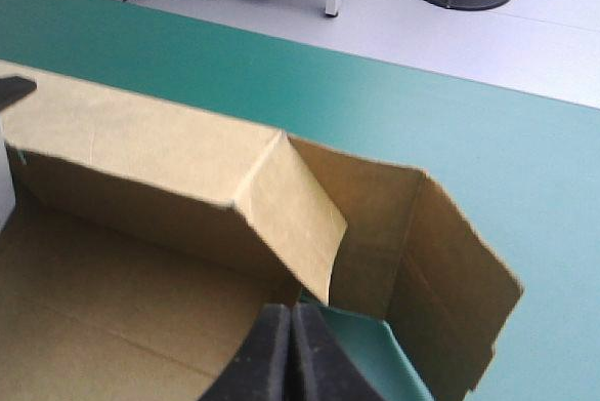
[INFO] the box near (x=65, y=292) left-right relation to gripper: Left.
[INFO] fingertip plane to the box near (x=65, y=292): 30 cm.
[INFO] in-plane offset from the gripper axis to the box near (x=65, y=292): Left: 20 cm, down: 16 cm.
